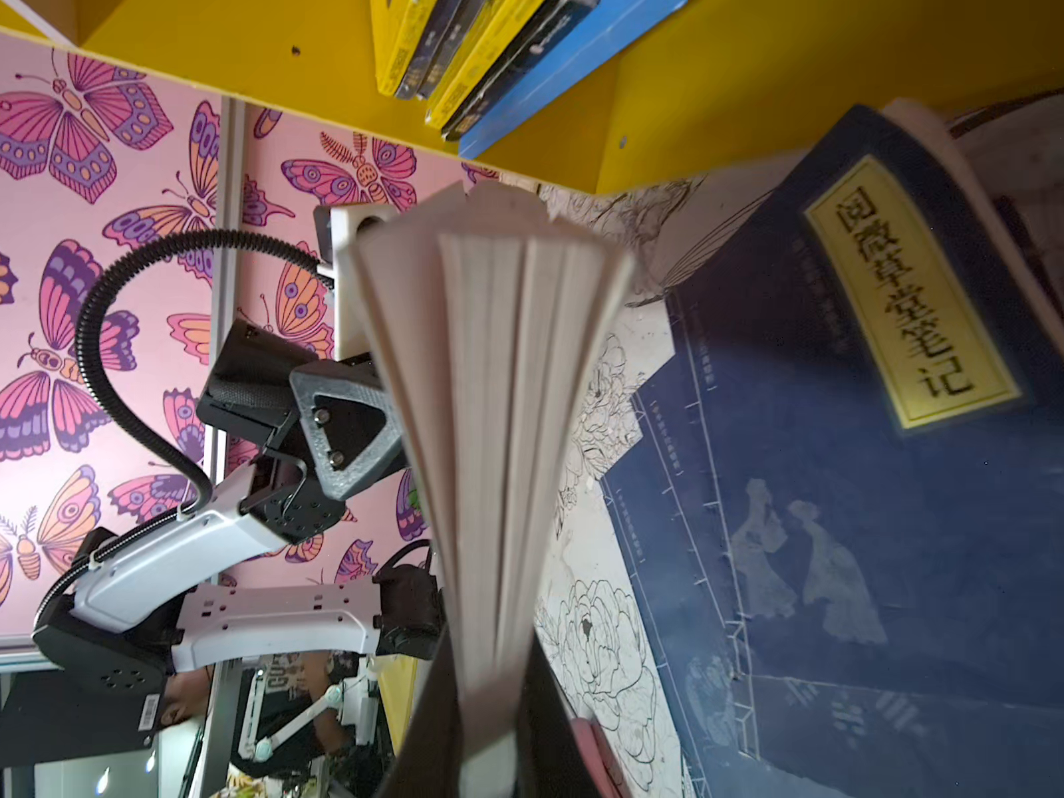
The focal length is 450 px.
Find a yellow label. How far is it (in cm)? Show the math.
Position in the image: (946, 375)
Endpoints: (835, 184), (964, 414)
Apparent size = √((964 - 835)² + (414 - 184)²) = 264 px
Real size ≈ 9.1 cm
Depth = focal length · real size / apparent size = 450 · 9.1 / 264 = 15.5 cm
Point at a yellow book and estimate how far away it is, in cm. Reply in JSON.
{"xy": [481, 54], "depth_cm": 23.2}
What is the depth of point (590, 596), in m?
0.386
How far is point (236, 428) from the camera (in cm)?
31.5
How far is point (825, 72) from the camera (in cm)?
22.2
